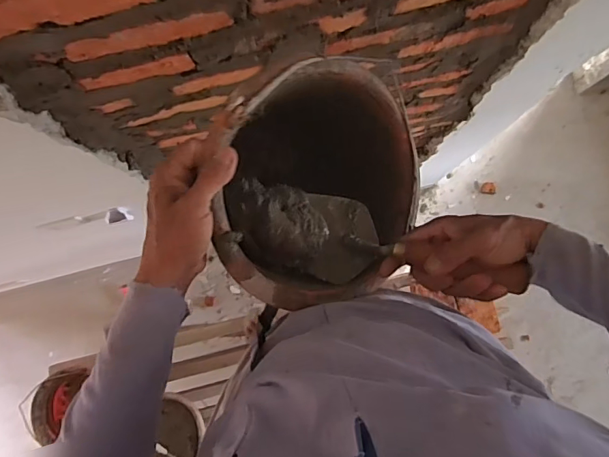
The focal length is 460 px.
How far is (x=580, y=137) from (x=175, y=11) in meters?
2.092

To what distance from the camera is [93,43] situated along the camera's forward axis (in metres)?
0.498

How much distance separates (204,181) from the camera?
0.374m

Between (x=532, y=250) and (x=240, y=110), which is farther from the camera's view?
(x=532, y=250)

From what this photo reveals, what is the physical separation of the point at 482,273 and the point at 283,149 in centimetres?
28.4

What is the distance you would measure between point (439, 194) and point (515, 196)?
1.155 ft

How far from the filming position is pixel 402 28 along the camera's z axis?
0.632 metres

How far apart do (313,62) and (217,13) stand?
0.144m

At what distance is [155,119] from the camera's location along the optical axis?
71.7cm

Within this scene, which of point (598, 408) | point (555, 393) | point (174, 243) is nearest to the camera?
point (174, 243)

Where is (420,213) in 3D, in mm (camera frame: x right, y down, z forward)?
(546, -69, 2170)

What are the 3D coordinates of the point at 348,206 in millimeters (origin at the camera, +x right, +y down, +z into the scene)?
(49, -24, 507)

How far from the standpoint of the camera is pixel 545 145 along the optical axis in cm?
209.2

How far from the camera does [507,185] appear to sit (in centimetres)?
217.5

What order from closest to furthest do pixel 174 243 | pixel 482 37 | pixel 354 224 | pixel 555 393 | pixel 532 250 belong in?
pixel 174 243, pixel 532 250, pixel 354 224, pixel 482 37, pixel 555 393

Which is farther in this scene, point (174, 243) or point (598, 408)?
point (598, 408)

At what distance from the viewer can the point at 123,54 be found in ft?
1.738

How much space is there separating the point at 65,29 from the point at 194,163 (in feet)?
0.718

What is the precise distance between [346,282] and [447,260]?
11.9cm

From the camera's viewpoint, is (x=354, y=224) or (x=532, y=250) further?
(x=354, y=224)

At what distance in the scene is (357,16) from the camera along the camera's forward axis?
0.580 meters

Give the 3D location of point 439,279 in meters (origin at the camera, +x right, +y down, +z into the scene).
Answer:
(0.131, 0.050, 0.445)

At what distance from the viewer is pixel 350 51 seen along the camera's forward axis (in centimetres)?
65.0
